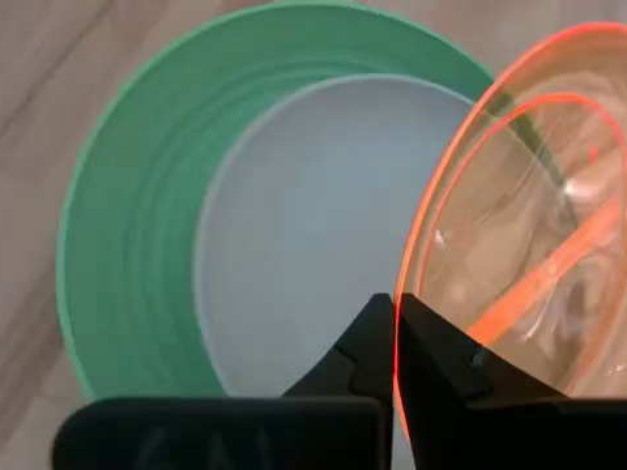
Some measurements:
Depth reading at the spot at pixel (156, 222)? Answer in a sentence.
The camera sees the spot at pixel (156, 222) at a depth of 202 millimetres.

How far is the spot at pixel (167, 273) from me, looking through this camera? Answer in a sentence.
The distance from the camera to the spot at pixel (167, 273) comes out to 202 millimetres.

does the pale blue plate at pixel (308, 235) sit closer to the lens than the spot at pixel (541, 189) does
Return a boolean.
False

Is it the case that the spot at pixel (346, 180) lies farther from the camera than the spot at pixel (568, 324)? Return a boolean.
True

